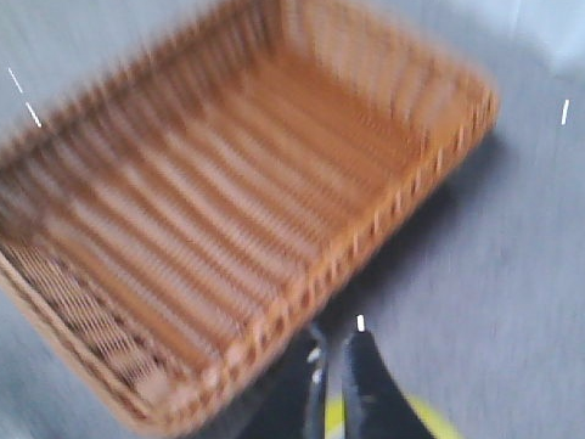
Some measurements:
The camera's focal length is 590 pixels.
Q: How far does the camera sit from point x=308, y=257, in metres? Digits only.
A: 0.430
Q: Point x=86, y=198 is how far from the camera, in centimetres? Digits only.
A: 46.6
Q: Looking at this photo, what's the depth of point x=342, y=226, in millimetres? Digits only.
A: 445
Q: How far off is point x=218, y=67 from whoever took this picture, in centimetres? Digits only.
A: 51.3
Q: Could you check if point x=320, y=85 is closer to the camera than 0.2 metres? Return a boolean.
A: False
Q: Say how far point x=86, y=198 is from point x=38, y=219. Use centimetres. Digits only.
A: 3.7
